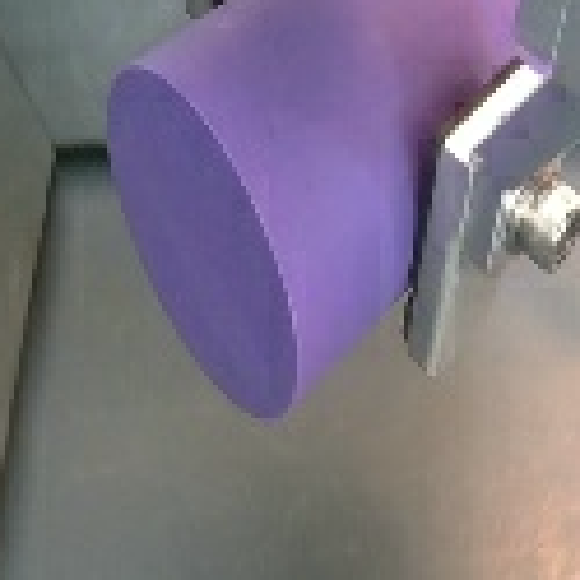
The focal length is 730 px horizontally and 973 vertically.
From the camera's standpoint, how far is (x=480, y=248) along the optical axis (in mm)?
120

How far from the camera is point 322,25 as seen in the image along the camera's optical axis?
0.426ft

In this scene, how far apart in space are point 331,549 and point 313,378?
3.42 inches

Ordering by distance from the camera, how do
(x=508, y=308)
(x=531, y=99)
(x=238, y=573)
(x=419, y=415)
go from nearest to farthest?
(x=531, y=99), (x=238, y=573), (x=419, y=415), (x=508, y=308)

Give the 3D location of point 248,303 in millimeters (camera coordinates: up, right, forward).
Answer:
(-2, -7, 127)

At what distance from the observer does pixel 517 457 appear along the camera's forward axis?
219 mm

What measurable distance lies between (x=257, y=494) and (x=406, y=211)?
0.104 m

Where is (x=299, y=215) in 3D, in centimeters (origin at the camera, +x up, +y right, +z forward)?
(0.9, 0.2, 11.7)

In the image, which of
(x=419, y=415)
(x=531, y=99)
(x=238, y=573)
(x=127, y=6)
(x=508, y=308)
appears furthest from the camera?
(x=127, y=6)

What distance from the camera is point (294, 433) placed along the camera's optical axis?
0.224m

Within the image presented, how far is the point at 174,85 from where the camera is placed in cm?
12.0

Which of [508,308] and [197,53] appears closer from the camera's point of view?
[197,53]

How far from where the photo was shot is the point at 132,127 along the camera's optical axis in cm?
13.6

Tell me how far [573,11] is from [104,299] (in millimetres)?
185

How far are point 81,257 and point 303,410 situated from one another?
9.4cm

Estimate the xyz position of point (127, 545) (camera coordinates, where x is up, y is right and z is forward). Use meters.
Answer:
(-0.054, -0.046, 0.203)

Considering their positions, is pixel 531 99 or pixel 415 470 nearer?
pixel 531 99

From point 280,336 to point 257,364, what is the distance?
0.012 m

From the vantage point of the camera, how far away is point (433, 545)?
0.203 metres

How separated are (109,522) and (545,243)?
0.141 metres

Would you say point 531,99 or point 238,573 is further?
point 238,573

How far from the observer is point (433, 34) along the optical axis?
0.136 m

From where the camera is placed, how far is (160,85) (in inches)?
4.83
